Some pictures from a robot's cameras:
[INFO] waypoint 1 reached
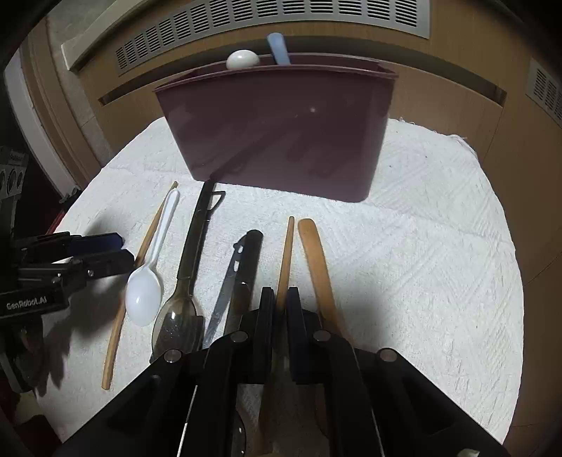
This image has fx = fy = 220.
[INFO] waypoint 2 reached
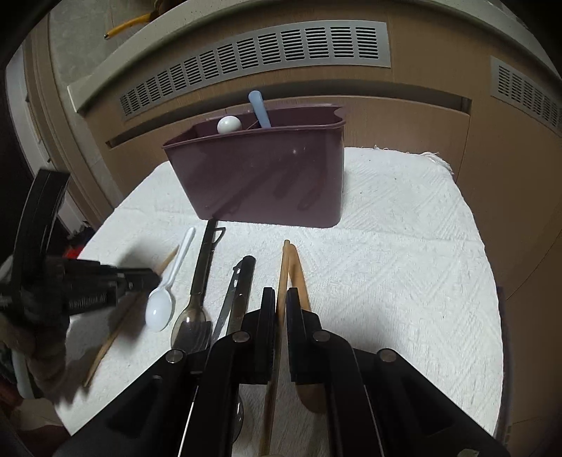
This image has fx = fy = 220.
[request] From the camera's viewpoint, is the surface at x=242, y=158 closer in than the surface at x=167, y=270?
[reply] yes
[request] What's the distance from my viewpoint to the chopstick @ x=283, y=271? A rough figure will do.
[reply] About 18cm.
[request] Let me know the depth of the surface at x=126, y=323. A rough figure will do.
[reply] It's about 17cm away.
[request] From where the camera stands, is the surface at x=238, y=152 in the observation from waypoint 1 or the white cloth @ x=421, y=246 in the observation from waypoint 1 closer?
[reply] Pretty sure it's the white cloth @ x=421, y=246 in the observation from waypoint 1.
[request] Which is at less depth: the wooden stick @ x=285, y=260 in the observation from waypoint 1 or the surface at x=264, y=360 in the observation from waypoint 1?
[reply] the surface at x=264, y=360 in the observation from waypoint 1
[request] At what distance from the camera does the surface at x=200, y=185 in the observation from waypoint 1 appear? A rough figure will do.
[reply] 20cm or so.
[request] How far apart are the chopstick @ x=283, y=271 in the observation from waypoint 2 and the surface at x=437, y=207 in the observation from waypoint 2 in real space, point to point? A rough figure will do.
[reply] Around 20cm, point to point.
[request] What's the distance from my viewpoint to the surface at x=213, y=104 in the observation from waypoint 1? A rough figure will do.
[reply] That's 13cm.
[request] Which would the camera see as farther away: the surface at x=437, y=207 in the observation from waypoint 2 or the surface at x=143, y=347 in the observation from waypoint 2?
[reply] The surface at x=437, y=207 in the observation from waypoint 2 is deeper.
